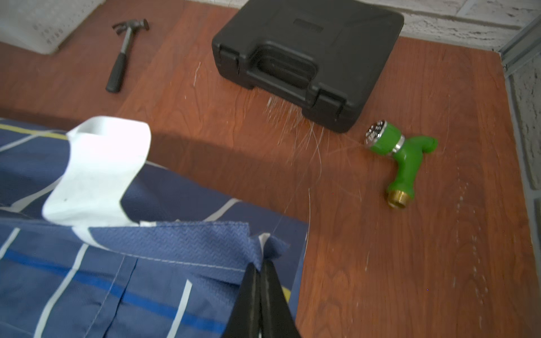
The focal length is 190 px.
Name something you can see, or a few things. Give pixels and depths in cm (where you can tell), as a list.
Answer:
- white tag (96,172)
- green tap (400,158): 25.0 cm

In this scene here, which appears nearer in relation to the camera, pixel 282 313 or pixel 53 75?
pixel 282 313

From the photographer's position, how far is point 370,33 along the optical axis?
27.1cm

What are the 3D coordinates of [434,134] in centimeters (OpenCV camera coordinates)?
(25.9, -4.5, 28.6)

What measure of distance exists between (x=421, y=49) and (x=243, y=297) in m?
0.48

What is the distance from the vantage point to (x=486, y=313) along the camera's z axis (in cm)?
20.4

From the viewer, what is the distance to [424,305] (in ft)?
0.68

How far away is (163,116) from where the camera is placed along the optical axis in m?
0.31

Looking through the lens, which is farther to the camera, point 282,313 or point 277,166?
point 277,166

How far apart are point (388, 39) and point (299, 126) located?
0.17 metres

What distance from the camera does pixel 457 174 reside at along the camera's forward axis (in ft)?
0.86

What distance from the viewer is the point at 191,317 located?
8.22 inches

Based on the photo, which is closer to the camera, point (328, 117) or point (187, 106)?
point (328, 117)

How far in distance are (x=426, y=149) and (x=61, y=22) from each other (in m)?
0.68

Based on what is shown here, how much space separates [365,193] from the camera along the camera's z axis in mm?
254

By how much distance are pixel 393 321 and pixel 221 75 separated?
38.7cm

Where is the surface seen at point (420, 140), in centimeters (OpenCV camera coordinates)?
(21.3, -3.3, 25.7)

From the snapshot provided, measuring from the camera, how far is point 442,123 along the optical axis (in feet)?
0.96
